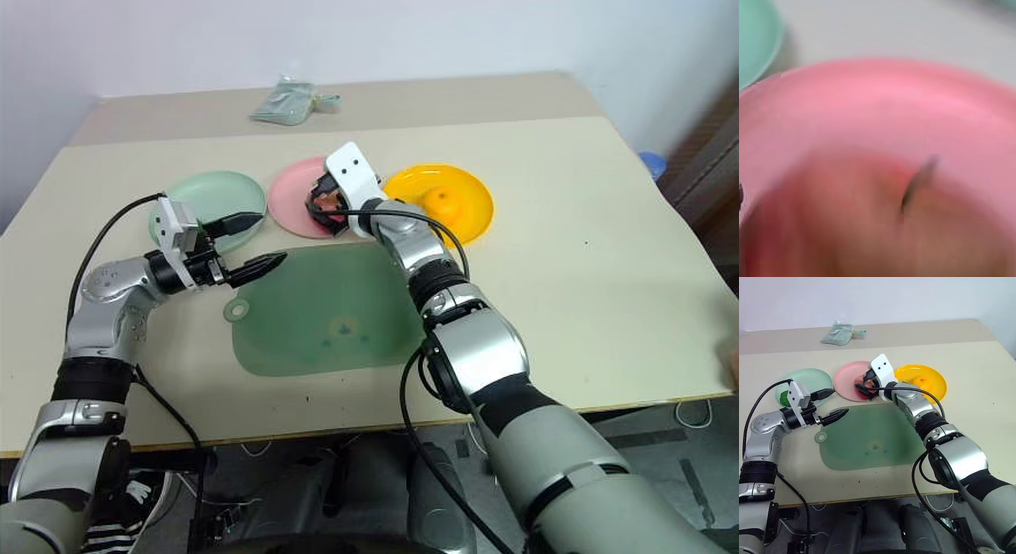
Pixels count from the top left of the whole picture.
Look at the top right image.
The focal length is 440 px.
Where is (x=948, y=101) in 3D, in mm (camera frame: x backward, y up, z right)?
(-250, 20, 39)

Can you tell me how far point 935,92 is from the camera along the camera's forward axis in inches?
9.89

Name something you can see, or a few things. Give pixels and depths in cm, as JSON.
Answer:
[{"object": "pink plate", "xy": [983, 117], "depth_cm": 24.5}]

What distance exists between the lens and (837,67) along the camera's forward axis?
24.1cm

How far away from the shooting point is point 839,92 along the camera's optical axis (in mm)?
238

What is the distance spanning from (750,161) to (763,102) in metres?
0.034

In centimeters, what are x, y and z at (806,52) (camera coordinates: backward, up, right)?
(-29.1, 5.7, -4.7)

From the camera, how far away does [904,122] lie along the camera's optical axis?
236 millimetres

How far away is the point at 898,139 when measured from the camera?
226 mm

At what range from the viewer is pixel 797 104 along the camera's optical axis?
0.222 m

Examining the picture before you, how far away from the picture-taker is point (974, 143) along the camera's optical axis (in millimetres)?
233

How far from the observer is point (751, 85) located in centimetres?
22.7
